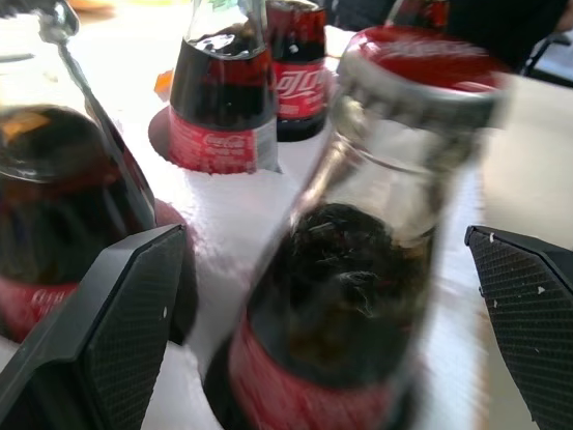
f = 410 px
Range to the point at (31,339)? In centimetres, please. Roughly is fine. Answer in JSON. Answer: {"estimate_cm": 6}
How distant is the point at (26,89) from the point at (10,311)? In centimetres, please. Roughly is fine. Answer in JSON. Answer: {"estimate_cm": 6}
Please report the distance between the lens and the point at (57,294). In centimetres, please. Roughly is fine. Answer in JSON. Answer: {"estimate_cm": 12}
